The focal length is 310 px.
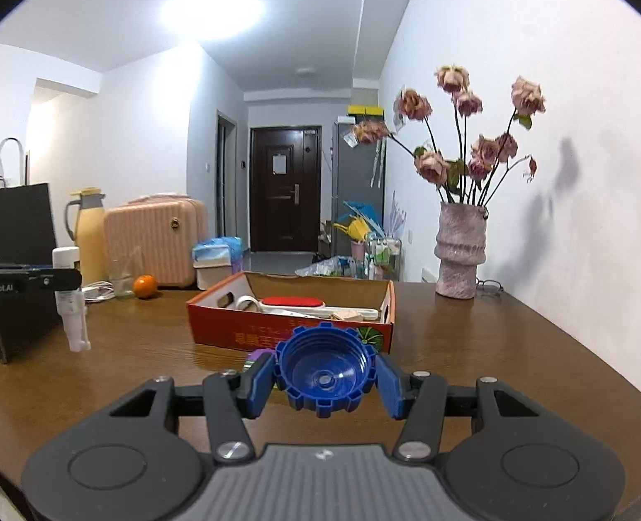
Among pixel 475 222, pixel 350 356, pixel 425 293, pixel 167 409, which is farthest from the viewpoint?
pixel 425 293

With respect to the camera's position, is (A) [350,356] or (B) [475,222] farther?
(B) [475,222]

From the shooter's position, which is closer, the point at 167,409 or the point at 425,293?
the point at 167,409

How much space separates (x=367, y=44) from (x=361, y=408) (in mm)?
3234

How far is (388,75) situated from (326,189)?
2.382 metres

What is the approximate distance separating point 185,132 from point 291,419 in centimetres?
309.1

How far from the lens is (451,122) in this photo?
124.8cm

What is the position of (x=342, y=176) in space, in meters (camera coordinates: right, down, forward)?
(0.234, -0.900, 3.200)

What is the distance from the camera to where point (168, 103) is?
8.609 ft

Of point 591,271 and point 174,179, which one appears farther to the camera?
point 174,179

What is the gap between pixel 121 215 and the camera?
2.358 ft

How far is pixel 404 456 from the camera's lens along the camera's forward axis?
0.170 feet

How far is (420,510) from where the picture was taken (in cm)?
3.6

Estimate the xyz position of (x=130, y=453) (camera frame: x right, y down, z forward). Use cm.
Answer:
(-4.0, 3.8, 4.5)

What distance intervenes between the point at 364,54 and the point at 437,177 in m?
3.032

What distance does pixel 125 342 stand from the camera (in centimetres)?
46.3

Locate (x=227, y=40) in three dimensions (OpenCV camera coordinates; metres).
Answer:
(-0.986, -2.376, 2.567)

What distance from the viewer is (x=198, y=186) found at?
3119 mm

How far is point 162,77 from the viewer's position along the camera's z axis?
2566 mm

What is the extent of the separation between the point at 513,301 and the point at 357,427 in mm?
630

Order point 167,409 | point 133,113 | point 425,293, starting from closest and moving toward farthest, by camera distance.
point 167,409 → point 425,293 → point 133,113

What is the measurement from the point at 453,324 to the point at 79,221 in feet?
3.463

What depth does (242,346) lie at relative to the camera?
1.522ft
